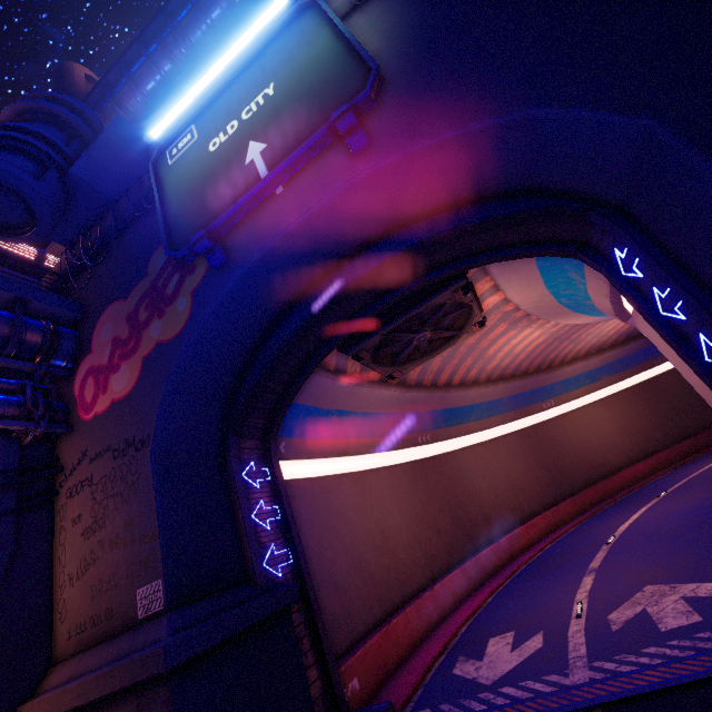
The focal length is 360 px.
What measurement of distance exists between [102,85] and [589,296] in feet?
139

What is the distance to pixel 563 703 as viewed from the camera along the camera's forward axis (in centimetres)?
741

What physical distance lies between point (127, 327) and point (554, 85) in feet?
44.1

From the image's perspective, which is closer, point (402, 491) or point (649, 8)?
point (649, 8)

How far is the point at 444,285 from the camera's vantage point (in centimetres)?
1326

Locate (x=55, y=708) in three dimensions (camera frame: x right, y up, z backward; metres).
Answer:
(-6.71, -7.85, -7.94)

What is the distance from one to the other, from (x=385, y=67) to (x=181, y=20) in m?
31.1

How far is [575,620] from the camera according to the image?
11055 millimetres

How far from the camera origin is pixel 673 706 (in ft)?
20.4

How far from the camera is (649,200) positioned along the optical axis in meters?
7.29

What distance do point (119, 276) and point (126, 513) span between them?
8414mm

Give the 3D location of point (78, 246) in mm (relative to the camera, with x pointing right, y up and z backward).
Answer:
(-11372, 4490, -14586)

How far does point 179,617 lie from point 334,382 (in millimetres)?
10136

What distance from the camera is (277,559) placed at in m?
11.5

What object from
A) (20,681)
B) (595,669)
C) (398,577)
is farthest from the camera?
(398,577)

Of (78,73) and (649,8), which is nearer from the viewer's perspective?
(649,8)

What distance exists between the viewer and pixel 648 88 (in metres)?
6.30

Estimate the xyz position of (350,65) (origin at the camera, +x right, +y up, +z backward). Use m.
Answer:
(-0.13, 7.55, -9.23)

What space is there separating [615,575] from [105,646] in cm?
1630

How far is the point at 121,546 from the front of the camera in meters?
9.35

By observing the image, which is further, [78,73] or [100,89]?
[78,73]

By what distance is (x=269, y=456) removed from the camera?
13.7 meters

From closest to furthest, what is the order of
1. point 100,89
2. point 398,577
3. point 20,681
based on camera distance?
1. point 20,681
2. point 398,577
3. point 100,89
